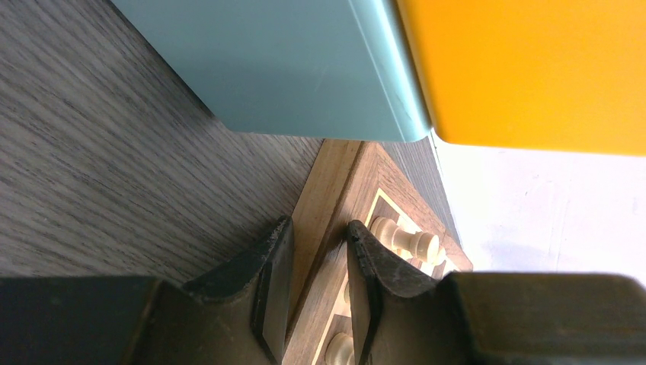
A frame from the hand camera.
Distance of the point at (468, 198) from the lens? Report lengths in centimeters. Return JSON.
Answer:
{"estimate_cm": 35.2}
Tell me how far into the scene the point at (561, 157) sits, measured from the camera. Report lengths in centimeters. Return JSON.
Answer:
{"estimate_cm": 25.3}
The point at (585, 245) — depth? Report lengths in centimeters. Return JSON.
Answer:
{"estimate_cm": 32.7}
I need to know: is the point at (228, 65) nearer the camera than the point at (311, 194) is? Return JSON.
Answer:
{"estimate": true}
Less than 5.7 cm from the camera: is that where the point at (161, 280) is? Return JSON.
Answer:
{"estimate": true}
Estimate the distance from the camera to the point at (387, 243). Report lengths in centimeters. Return JSON.
Answer:
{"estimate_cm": 16.9}
